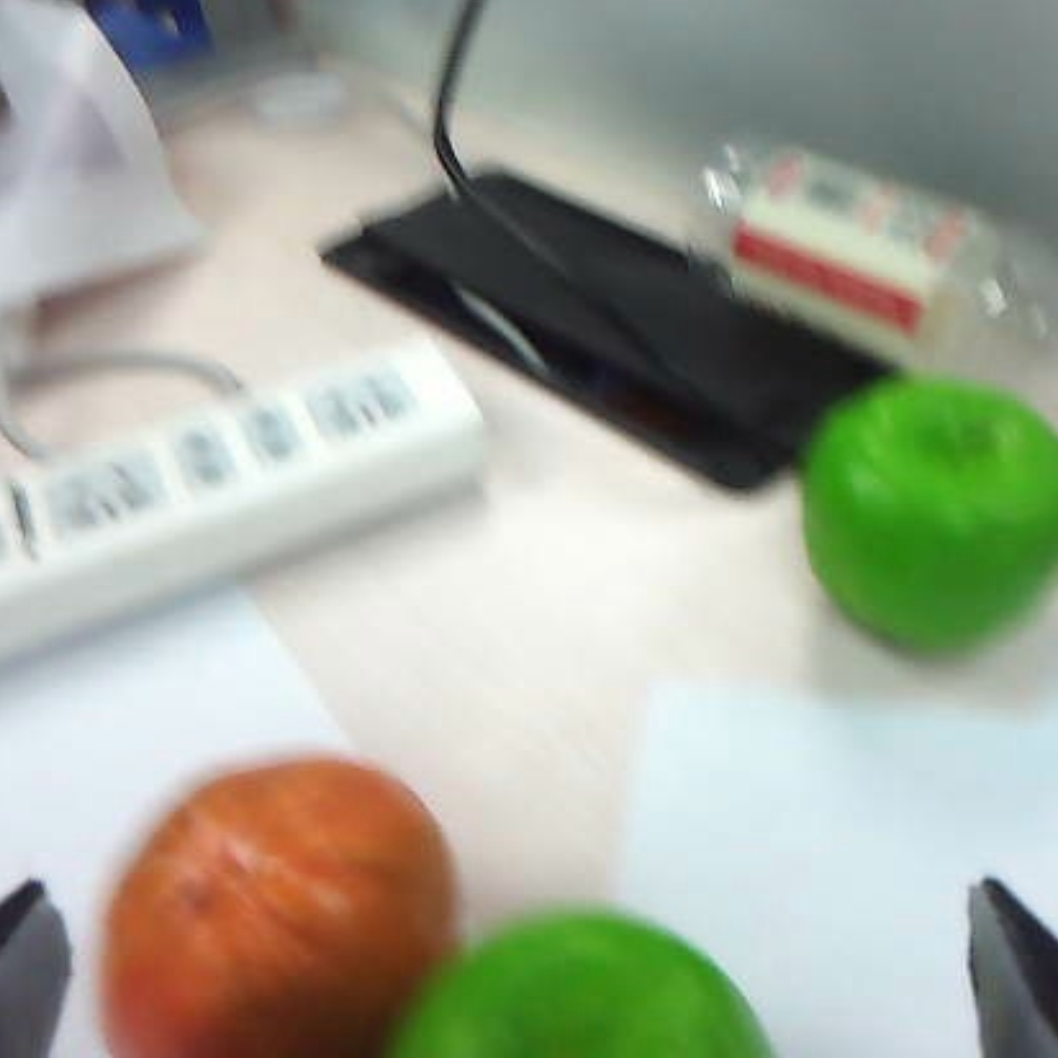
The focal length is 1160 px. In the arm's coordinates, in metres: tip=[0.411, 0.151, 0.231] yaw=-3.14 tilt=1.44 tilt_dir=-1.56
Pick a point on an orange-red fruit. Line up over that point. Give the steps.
Orange-red fruit: pixel (278, 907)
Going straight down, the gripper lands: below the picture
Error right in the picture ≈ -0.067 m
Error up in the picture ≈ 0.070 m
Picture right, in the arm's axes = (cos(yaw), sin(yaw)) = (cos(-3.14), sin(-3.14)) = (-1.000, -0.002)
Picture up, in the arm's axes = (-sin(yaw), cos(yaw)) = (0.002, -1.000)
Move = error right · picture right + error up · picture up = -0.067 · (-1.000, -0.002) + 0.070 · (0.002, -1.000) = (0.067, -0.070) m
Target = tip + move = (0.411, 0.151) + (0.067, -0.070) = (0.478, 0.081) m
Distance to move = √(0.067² + (-0.070)²) = 0.097 m
Lined up to begin with (within 0.02 m)? 0.097 ≥ 0.02, so no
